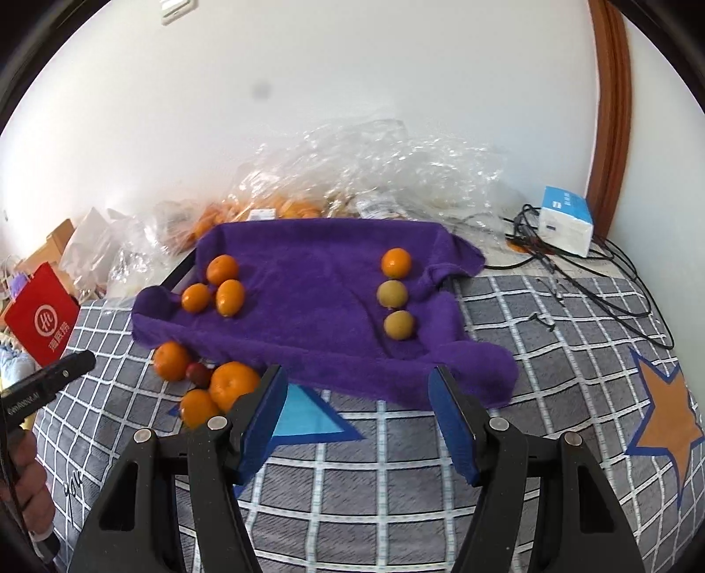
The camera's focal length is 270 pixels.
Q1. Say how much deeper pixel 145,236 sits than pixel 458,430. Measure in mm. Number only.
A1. 271

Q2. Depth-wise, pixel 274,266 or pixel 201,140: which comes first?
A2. pixel 274,266

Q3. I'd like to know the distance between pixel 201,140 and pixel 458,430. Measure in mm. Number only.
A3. 582

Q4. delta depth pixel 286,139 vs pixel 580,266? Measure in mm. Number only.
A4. 119

